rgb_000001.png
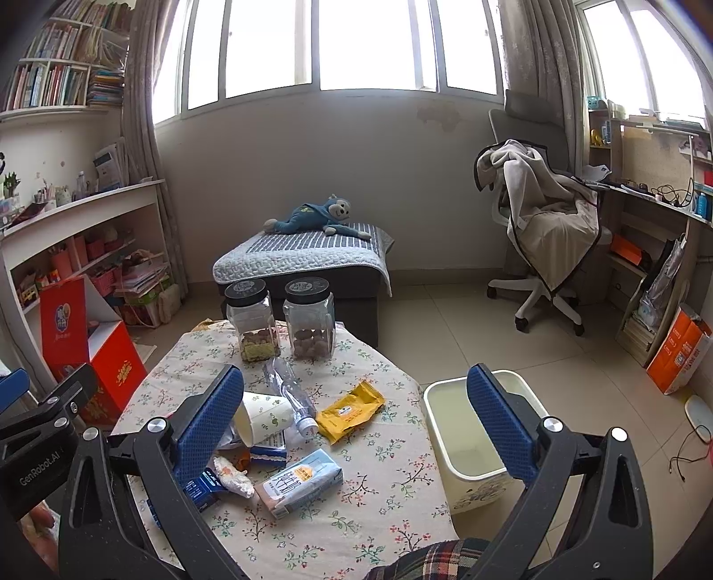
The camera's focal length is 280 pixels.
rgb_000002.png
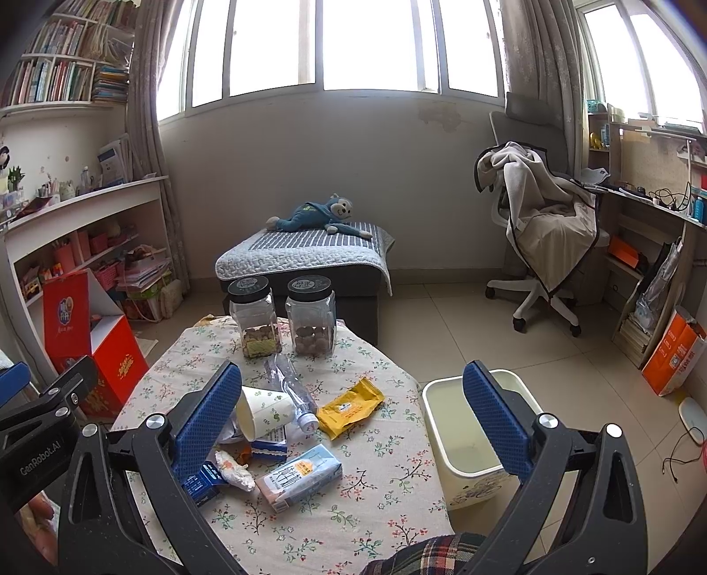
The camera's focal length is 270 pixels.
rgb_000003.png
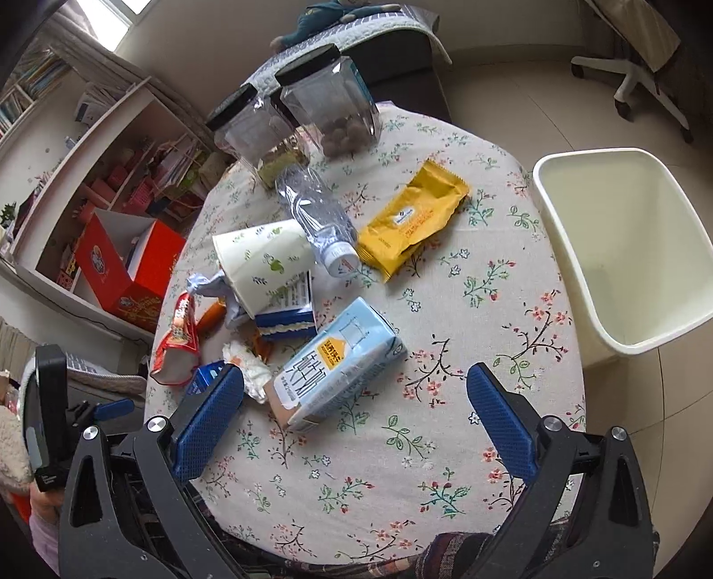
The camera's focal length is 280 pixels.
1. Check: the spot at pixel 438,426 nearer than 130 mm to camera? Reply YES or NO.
NO
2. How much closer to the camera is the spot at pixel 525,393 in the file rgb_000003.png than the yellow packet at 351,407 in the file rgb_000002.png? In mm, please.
292 mm
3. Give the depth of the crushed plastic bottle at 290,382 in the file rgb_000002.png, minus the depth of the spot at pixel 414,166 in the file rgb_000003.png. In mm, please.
153 mm
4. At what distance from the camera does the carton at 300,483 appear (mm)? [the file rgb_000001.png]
296 mm
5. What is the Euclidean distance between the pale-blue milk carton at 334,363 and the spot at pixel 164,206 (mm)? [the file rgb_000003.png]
1466 mm
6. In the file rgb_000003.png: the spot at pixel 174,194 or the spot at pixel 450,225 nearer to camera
the spot at pixel 450,225
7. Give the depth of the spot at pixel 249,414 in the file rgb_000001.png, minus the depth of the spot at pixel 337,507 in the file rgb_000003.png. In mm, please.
160 mm
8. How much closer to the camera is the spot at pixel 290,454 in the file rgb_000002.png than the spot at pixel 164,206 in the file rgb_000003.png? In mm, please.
777 mm
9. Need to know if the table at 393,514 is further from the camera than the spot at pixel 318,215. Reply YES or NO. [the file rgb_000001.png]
NO
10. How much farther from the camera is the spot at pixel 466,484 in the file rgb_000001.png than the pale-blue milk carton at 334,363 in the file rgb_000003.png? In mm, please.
114 mm
